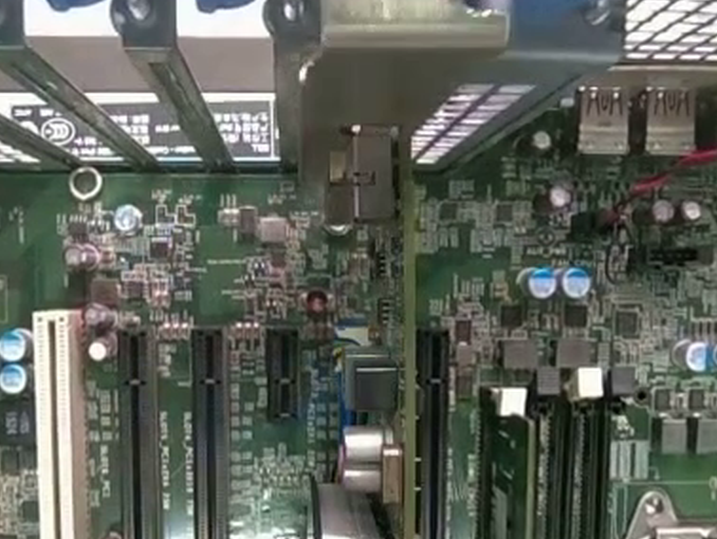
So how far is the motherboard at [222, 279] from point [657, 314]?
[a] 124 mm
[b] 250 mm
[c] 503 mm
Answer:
a
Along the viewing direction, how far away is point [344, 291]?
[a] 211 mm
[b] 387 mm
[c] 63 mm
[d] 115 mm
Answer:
a
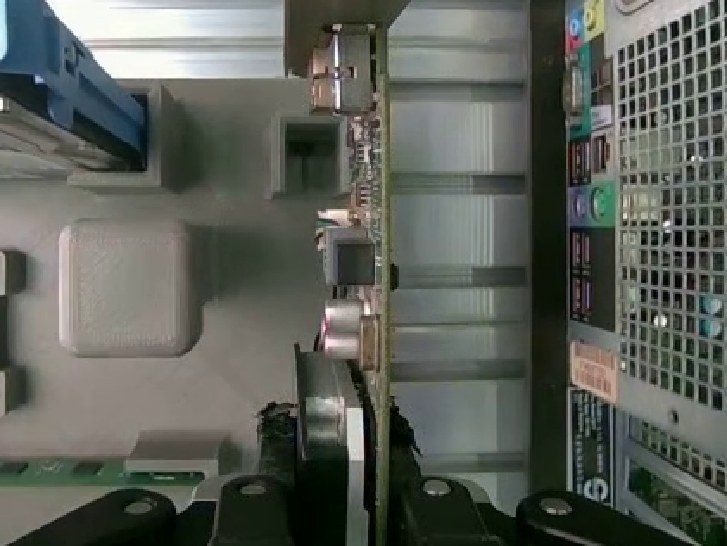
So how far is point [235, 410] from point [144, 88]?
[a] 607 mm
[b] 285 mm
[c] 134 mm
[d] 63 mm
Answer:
c
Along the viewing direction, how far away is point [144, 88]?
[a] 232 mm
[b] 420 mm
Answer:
a
